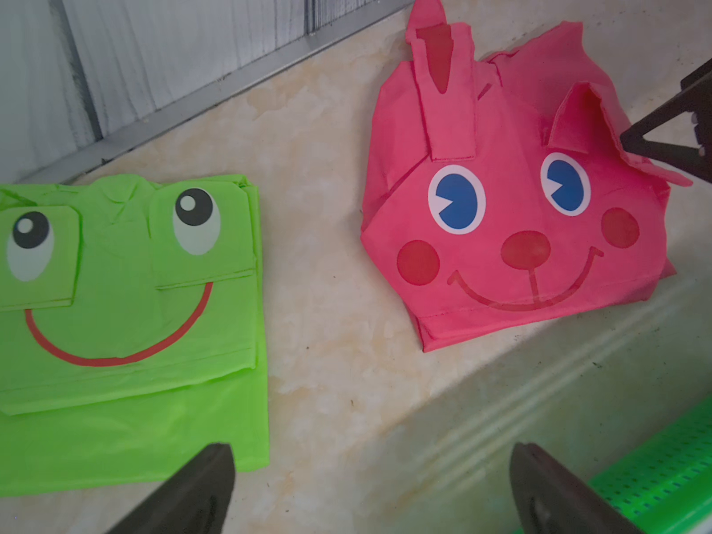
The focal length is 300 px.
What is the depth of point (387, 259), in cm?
23.8
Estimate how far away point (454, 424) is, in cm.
23.8
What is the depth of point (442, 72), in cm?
25.7
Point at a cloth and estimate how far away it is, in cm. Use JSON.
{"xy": [514, 230], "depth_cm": 24.8}
